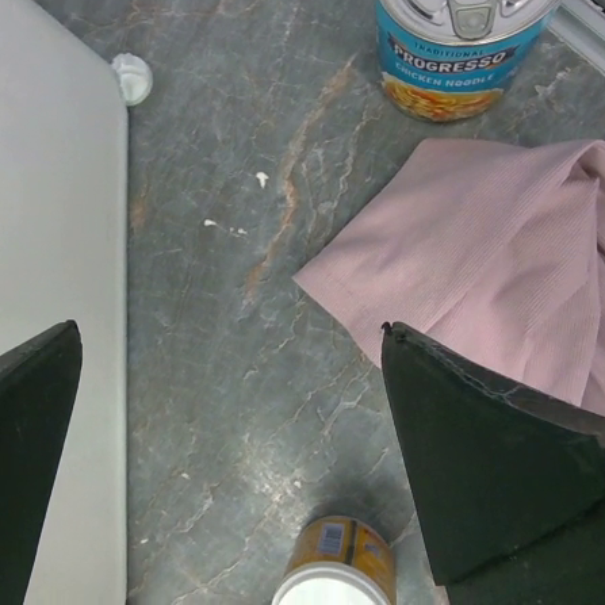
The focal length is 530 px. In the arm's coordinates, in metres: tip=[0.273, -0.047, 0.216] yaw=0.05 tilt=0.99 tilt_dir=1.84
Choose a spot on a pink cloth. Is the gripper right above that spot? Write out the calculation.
Pink cloth: pixel (523, 256)
Where the gripper would land: (327, 326)
Error right in the picture: about 0.107 m
Error up in the picture: about 0.038 m
Picture right, in the arm's axes = (cos(yaw), sin(yaw)) = (cos(0.05), sin(0.05)) = (0.999, 0.050)
Picture up, in the arm's axes = (-sin(yaw), cos(yaw)) = (-0.050, 0.999)
Move = error right * picture right + error up * picture up = 0.107 * (0.999, 0.050) + 0.038 * (-0.050, 0.999) = (0.105, 0.043) m
Target = tip + move = (0.273, -0.047) + (0.105, 0.043) = (0.378, -0.004) m
Length of the move = sqrt(0.105^2 + 0.043^2) = 0.113 m
Lined up (within 0.02 m)? 0.113 >= 0.02, so no
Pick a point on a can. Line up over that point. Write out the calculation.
Can: pixel (341, 563)
Where the gripper would land: (327, 326)
Error right in the picture: about 0.014 m
Error up in the picture: about -0.125 m
Picture right, in the arm's axes = (cos(yaw), sin(yaw)) = (cos(0.05), sin(0.05)) = (0.999, 0.050)
Picture up, in the arm's axes = (-sin(yaw), cos(yaw)) = (-0.050, 0.999)
Move = error right * picture right + error up * picture up = 0.014 * (0.999, 0.050) + (-0.125) * (-0.050, 0.999) = (0.020, -0.124) m
Target = tip + move = (0.273, -0.047) + (0.020, -0.124) = (0.293, -0.171) m
Length of the move = sqrt(0.020^2 + (-0.124)^2) = 0.126 m
Already lined up (within 0.02 m)? 0.126 >= 0.02, so no
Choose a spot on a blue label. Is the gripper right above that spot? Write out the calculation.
Blue label: pixel (441, 83)
Where the gripper would land: (327, 326)
Error right in the picture: about 0.068 m
Error up in the picture: about 0.125 m
Picture right, in the arm's axes = (cos(yaw), sin(yaw)) = (cos(0.05), sin(0.05)) = (0.999, 0.050)
Picture up, in the arm's axes = (-sin(yaw), cos(yaw)) = (-0.050, 0.999)
Move = error right * picture right + error up * picture up = 0.068 * (0.999, 0.050) + 0.125 * (-0.050, 0.999) = (0.062, 0.128) m
Target = tip + move = (0.273, -0.047) + (0.062, 0.128) = (0.335, 0.081) m
Length of the move = sqrt(0.062^2 + 0.128^2) = 0.142 m
Lined up (within 0.02 m)? 0.142 >= 0.02, so no
